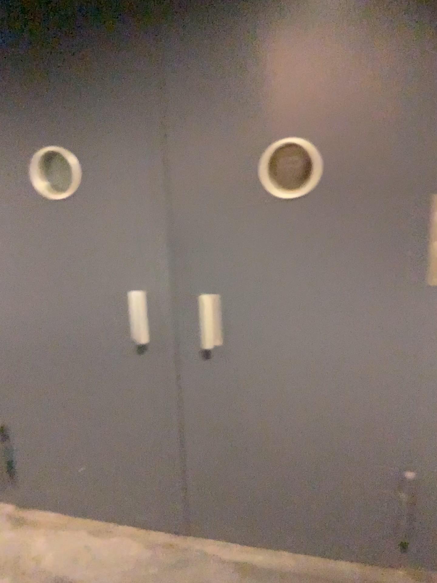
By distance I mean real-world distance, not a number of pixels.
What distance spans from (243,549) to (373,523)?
1.77ft

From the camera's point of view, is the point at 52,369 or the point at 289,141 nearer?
the point at 289,141

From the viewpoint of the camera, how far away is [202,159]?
1723 mm

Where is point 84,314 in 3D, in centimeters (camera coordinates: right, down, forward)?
(-55, 12, 201)

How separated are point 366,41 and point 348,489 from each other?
1.59 meters

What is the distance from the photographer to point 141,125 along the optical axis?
1.74 meters

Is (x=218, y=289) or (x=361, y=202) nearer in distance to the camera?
(x=361, y=202)

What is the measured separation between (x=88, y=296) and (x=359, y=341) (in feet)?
3.49

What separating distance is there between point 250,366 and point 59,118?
117cm

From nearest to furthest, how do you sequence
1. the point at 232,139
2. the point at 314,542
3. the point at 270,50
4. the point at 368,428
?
the point at 270,50
the point at 232,139
the point at 368,428
the point at 314,542

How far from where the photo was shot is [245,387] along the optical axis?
1.91 metres

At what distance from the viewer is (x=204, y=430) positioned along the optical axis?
2006 mm

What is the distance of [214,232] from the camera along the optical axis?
1.78 meters

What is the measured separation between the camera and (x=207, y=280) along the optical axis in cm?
183

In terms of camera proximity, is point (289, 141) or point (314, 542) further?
point (314, 542)

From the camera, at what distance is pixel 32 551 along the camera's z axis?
207 cm

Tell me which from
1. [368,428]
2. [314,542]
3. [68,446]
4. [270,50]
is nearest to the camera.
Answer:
[270,50]

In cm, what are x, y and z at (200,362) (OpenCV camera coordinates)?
(-7, 30, 193)

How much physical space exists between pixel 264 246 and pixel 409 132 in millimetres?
590

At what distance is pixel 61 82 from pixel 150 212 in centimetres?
56

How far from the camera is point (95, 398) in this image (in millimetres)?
2104

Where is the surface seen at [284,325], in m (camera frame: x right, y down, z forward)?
(0.25, 0.15, 1.80)

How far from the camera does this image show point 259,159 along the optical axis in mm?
1665
